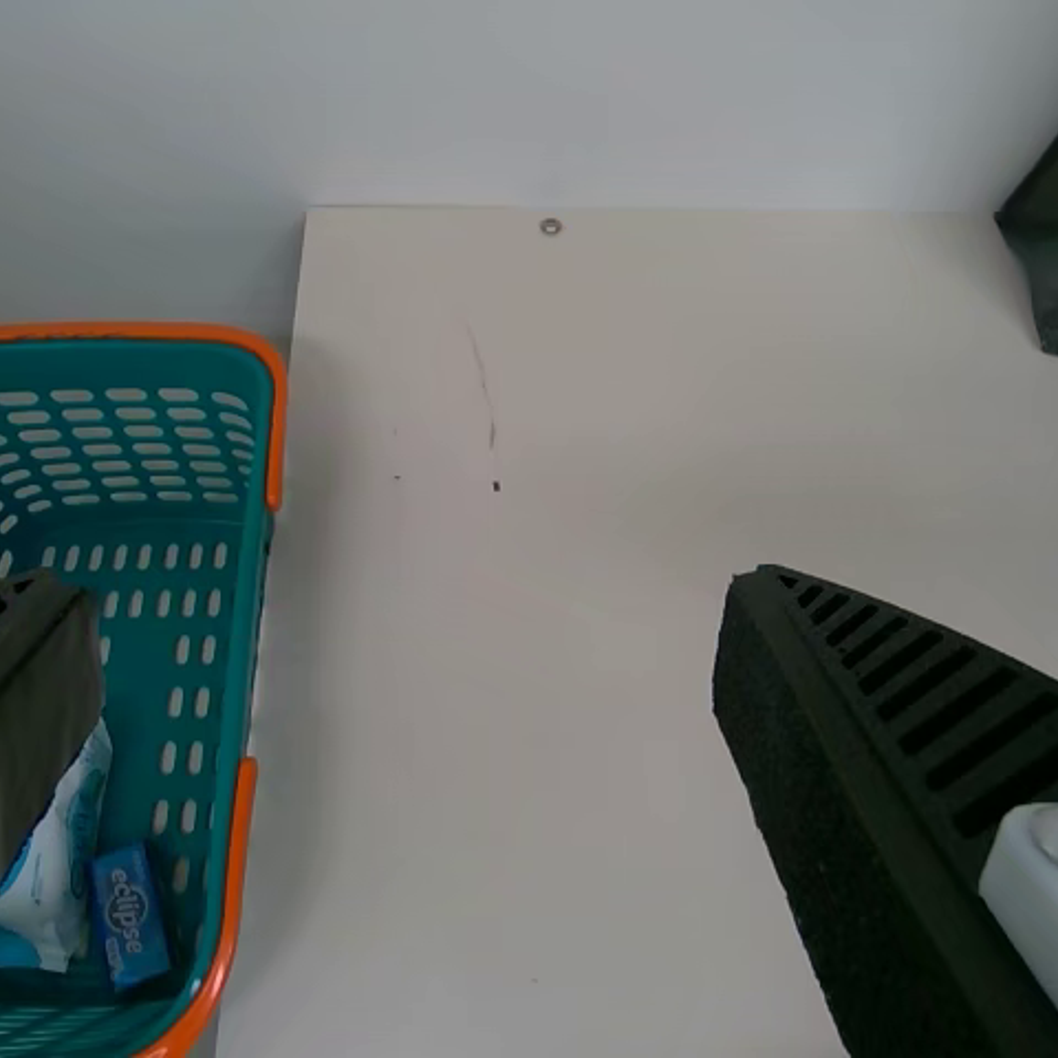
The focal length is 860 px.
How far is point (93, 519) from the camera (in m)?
0.642
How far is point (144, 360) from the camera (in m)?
0.508
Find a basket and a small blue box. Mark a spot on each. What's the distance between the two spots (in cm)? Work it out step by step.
Basket: at (51, 336), depth ≈ 49.9 cm
Small blue box: at (133, 918), depth ≈ 50.2 cm
Offset in the image plane ≈ 34.5 cm
Depth offset = 50.2 − 49.9 = 0.3 cm
Total distance = √(offset in the image plane² + depth offset²) = √(34.5² + 0.3²) = 34.5 cm
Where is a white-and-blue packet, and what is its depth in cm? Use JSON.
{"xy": [51, 884], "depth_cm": 48.6}
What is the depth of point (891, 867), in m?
0.070
